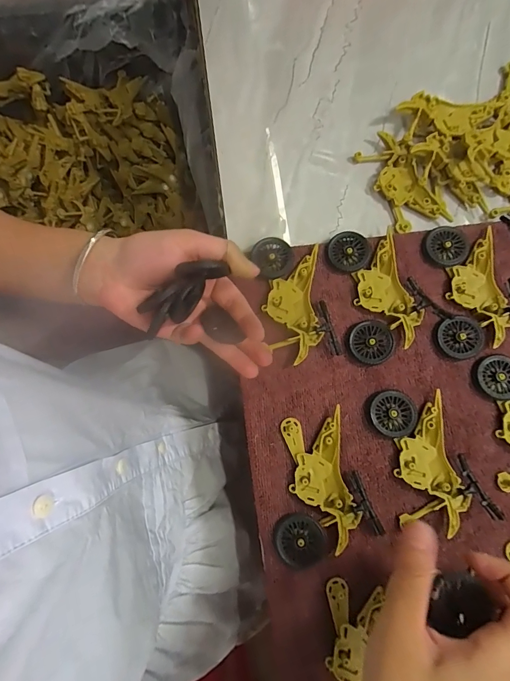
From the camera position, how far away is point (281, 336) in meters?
0.313

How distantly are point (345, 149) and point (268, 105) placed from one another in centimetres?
9.0

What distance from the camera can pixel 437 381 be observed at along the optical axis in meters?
0.311

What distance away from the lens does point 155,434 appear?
33.2 centimetres

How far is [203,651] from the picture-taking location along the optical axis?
383 mm

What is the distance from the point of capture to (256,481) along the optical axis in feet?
0.963

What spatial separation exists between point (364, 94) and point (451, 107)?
8.3 cm

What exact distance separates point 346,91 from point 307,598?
0.458m

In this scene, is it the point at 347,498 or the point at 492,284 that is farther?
the point at 492,284

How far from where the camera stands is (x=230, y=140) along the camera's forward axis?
359mm

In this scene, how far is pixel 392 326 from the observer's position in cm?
31.1

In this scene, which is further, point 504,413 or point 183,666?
point 183,666

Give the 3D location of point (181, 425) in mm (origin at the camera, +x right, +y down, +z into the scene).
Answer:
(-76, 88, 374)

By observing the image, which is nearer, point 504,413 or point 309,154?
point 504,413

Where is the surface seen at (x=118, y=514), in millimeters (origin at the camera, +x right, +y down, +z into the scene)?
(-92, 117, 240)

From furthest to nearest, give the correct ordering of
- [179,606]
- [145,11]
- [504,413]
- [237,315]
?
1. [145,11]
2. [179,606]
3. [504,413]
4. [237,315]

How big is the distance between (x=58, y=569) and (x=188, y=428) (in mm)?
207

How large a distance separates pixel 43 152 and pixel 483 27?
62.0 cm

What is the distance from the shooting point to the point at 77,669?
0.169 m

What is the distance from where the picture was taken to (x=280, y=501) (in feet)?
0.945

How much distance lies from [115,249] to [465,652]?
300mm

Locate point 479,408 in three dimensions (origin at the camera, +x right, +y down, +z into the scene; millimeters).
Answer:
(185, 56, 305)

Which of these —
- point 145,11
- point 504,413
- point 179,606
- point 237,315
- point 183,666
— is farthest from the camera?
point 145,11
